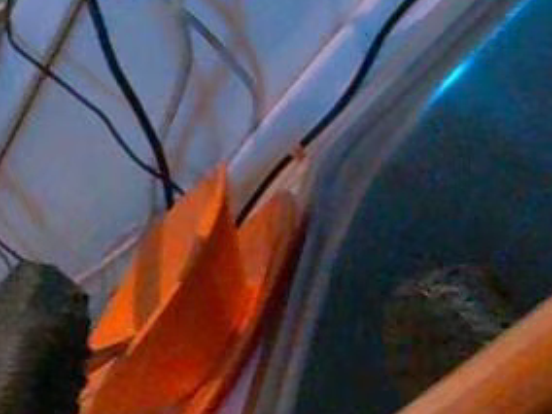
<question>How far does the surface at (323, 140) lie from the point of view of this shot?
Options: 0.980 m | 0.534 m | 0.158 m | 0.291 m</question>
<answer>0.534 m</answer>
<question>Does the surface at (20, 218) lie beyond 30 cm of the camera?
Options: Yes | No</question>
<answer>Yes</answer>
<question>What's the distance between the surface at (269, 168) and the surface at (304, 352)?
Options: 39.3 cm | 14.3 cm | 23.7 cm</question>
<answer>23.7 cm</answer>
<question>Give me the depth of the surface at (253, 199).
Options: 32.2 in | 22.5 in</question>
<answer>22.5 in</answer>
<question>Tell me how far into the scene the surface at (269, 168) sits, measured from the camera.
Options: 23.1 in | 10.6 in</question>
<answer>23.1 in</answer>
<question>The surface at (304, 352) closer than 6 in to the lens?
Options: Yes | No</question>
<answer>No</answer>
